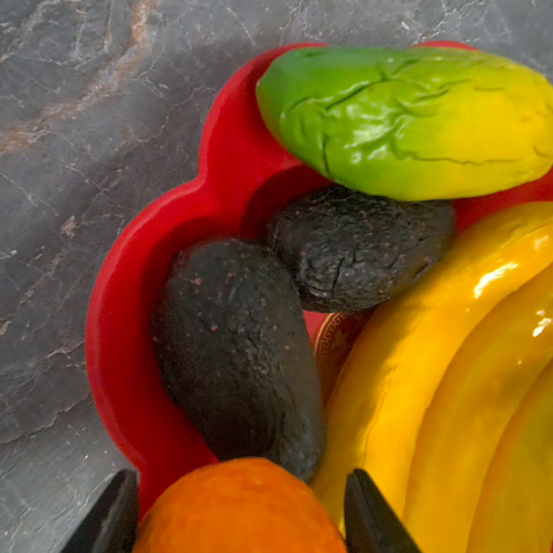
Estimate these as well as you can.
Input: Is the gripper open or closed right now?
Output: Open, around something orange
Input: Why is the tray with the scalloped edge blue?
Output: The tray with the scalloped edge is actually red, not blue.
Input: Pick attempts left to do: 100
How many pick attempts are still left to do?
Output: 100 pick attempts
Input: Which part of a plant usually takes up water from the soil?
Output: The roots
Input: Move the end effector until it points at the red flower-shaped fruit bowl @ (123, 330) — how far in each direction, sideways and vertical?
Output: 34 mm left, then 23 mm up
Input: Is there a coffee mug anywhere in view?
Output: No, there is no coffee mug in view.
